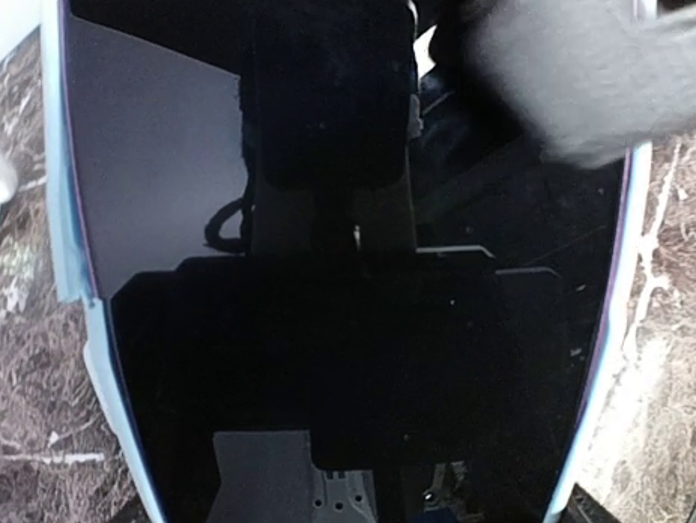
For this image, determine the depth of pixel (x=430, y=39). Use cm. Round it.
6 cm

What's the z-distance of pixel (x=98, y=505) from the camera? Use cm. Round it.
27 cm

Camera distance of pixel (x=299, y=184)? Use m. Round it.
0.06 m

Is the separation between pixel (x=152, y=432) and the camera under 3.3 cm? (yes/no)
no

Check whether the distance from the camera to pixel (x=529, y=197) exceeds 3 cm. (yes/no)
yes

